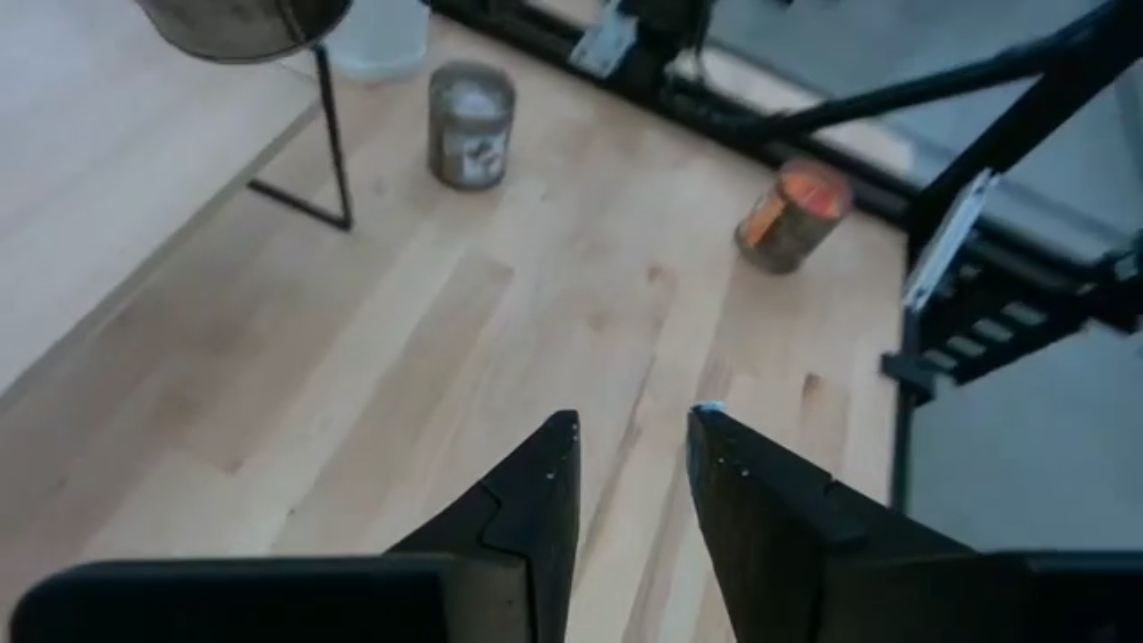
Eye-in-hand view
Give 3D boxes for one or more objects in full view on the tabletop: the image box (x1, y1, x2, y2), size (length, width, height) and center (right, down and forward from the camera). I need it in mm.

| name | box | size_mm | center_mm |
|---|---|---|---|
| metal can | [429, 61, 516, 189] | [72, 70, 87] | [-94, -170, 529] |

